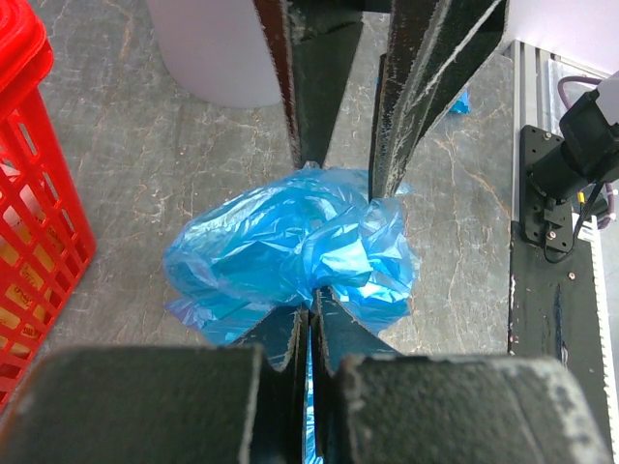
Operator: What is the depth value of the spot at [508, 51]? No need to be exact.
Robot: Approximately 67 cm.
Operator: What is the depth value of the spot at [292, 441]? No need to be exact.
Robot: Approximately 7 cm.
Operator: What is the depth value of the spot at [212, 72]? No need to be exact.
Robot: Approximately 43 cm.
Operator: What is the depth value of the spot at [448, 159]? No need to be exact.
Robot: Approximately 51 cm.
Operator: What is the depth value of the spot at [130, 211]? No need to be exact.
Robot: Approximately 39 cm.
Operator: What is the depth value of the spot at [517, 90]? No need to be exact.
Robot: Approximately 61 cm.
